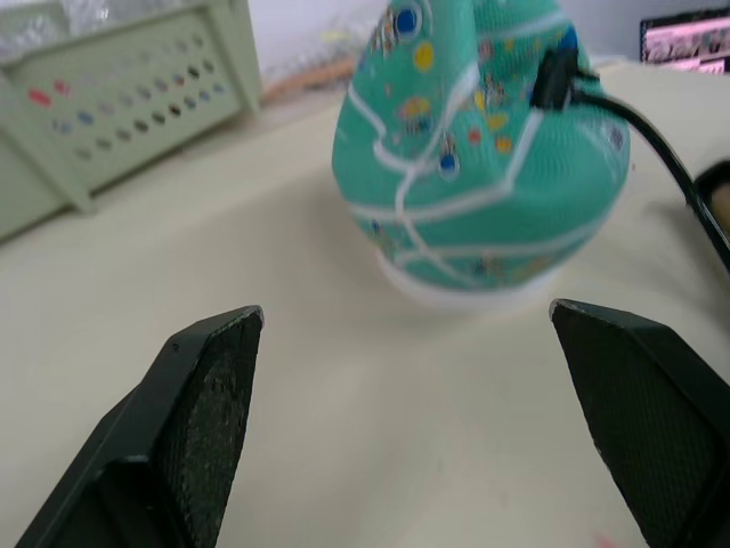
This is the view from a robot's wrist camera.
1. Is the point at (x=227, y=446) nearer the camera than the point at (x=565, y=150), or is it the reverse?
the point at (x=227, y=446)
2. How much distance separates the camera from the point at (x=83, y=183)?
34.3 cm
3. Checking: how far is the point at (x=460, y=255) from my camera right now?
18.6 cm
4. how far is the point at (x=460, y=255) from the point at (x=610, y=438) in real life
11.2 cm
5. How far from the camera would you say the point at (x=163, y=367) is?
6.7 cm
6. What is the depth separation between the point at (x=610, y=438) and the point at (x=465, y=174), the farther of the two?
8.2 cm
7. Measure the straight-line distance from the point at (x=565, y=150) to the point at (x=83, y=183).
33.7 cm
